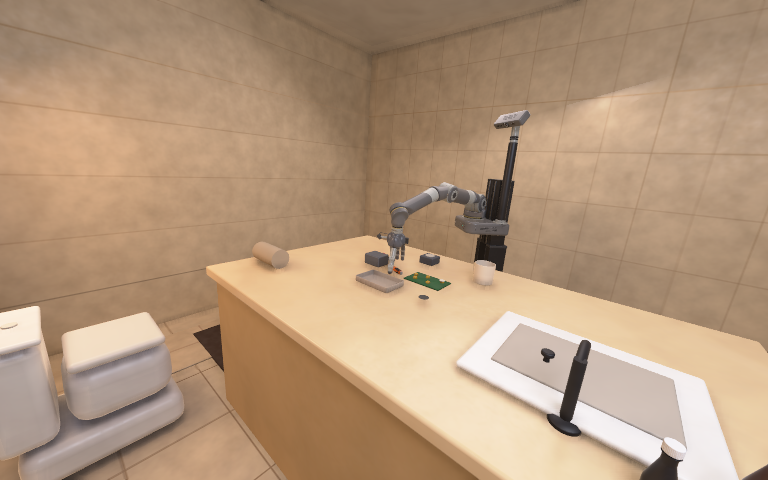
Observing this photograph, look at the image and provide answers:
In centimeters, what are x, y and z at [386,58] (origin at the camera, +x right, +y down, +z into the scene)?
(2.9, -213.4, 338.6)

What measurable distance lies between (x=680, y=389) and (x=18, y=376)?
217.3 centimetres

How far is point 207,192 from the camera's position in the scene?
2.469m

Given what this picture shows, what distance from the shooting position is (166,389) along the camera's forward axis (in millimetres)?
1515

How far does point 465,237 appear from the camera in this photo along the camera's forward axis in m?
3.064

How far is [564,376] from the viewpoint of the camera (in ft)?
2.504

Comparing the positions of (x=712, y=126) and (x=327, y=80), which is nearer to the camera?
(x=712, y=126)

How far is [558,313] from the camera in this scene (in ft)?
3.869

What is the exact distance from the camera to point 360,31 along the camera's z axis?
2.920 meters

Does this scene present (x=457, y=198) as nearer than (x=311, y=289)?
No

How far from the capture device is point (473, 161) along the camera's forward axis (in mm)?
2889

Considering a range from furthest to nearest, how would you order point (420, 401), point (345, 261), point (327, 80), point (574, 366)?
point (327, 80) > point (345, 261) > point (420, 401) > point (574, 366)

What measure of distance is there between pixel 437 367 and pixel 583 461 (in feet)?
1.152

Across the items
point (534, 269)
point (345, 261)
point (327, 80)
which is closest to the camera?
point (345, 261)

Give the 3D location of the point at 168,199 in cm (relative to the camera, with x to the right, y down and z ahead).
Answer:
(-170.0, -31.9, 227.1)

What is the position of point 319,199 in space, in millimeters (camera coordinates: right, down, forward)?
(-755, -474, 3370)

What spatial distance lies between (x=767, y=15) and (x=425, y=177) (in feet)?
8.008

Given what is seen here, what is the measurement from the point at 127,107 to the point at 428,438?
2.673 metres

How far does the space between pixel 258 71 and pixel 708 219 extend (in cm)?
361.7

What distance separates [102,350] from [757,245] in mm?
3655

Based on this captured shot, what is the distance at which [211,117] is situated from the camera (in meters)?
2.377

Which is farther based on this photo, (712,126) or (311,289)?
(712,126)

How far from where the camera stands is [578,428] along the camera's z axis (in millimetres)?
625
